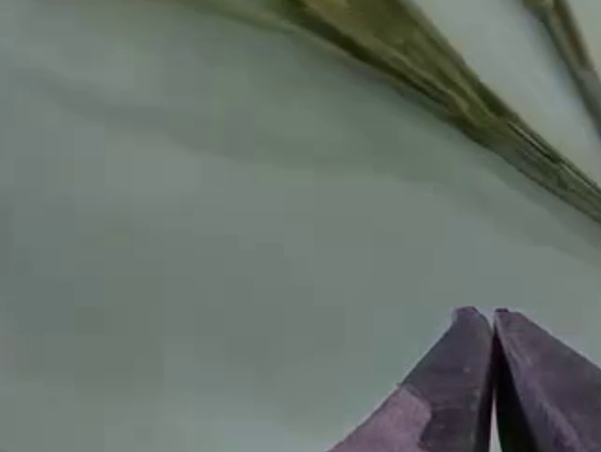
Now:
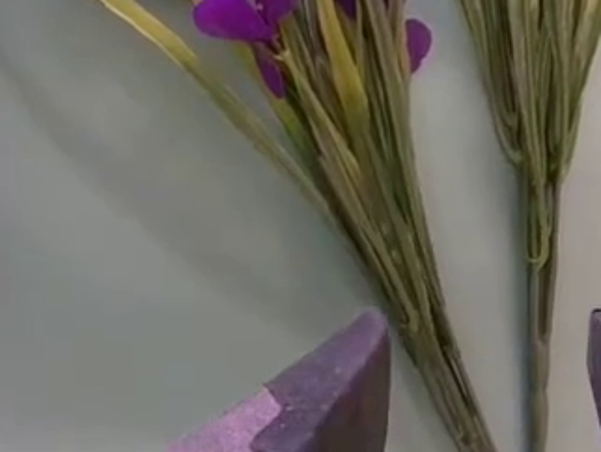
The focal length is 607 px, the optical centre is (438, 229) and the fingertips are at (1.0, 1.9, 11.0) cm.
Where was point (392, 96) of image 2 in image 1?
out of view
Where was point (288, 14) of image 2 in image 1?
out of view
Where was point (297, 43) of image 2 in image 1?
out of view
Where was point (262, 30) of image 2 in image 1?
out of view
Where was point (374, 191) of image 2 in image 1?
[370, 13]
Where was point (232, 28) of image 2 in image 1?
out of view
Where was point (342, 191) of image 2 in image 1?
[341, 25]
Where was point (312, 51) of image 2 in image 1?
out of view
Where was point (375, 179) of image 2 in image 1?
[366, 2]
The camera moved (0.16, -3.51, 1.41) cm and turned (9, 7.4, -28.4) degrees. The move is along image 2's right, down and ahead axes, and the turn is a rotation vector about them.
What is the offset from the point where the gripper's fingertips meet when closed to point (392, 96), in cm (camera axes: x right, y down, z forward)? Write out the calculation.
In image 1: out of view, so can't triangulate
Estimated depth ~ 18.2 cm
Right of the camera = (x - centre x) * depth / focal length = (392 - 438) * 18.2 / 607 = -1.4 cm
Down from the camera = (y - centre y) * depth / focal length = (96 - 229) * 18.2 / 607 = -4.0 cm
Offset = (right, down, depth) - fingertips = (-1.4, -4.0, 18.2) - (1.0, 1.9, 11.0) = (-2.4, -5.9, 7.2) cm
Would closing now pinch that exact spot? no
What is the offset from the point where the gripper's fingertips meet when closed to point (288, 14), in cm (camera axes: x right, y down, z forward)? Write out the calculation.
In image 1: out of view, so can't triangulate
Estimated depth ~ 16.8 cm
Right of the camera = (x - centre x) * depth / focal length = (288 - 438) * 16.8 / 607 = -4.2 cm
Down from the camera = (y - centre y) * depth / focal length = (14 - 229) * 16.8 / 607 = -6.0 cm
Offset = (right, down, depth) - fingertips = (-4.2, -6.0, 16.8) - (1.0, 1.9, 11.0) = (-5.2, -7.9, 5.8) cm
Would closing now pinch that exact spot? no
